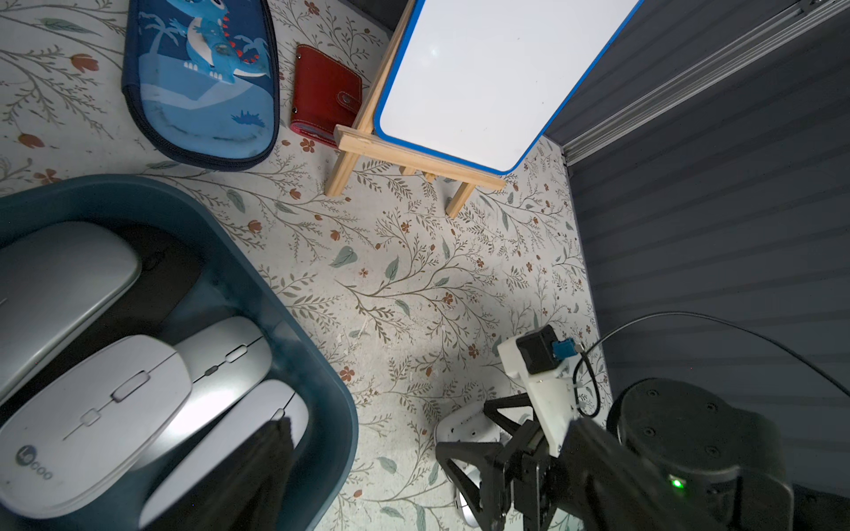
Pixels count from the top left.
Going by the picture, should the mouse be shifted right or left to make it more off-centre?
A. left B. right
A. left
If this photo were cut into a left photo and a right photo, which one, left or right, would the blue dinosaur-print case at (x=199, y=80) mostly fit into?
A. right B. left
B. left
